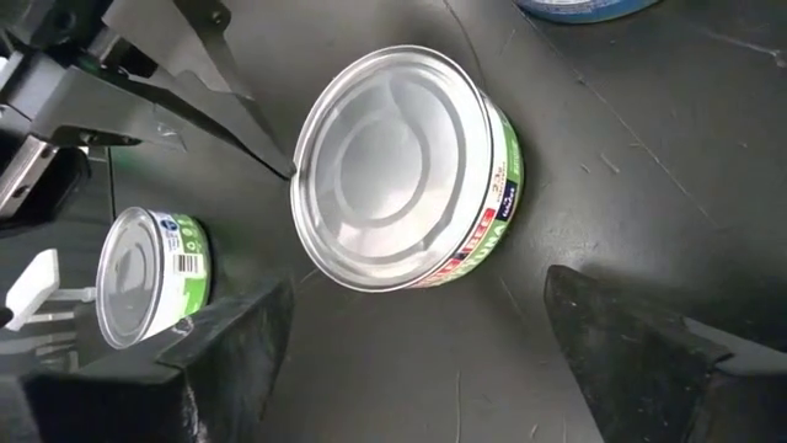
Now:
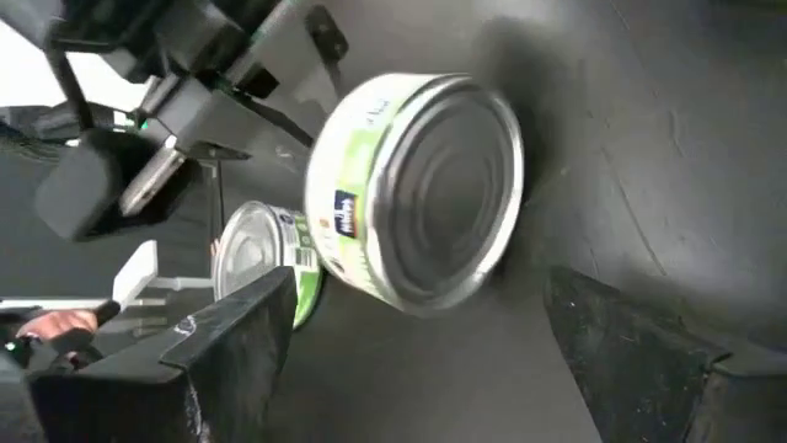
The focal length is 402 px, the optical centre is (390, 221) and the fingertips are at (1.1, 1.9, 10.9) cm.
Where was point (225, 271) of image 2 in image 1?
[108, 282]
